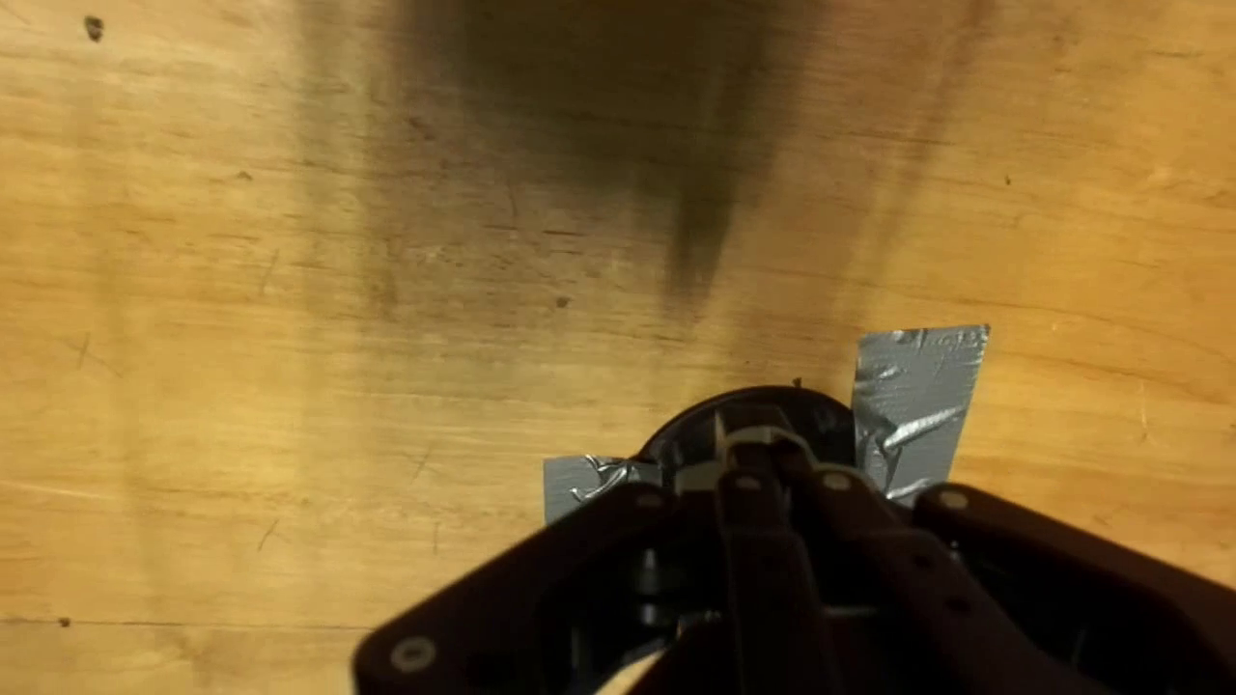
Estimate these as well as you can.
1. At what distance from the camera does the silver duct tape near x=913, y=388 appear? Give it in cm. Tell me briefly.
I'd say 26.6 centimetres.
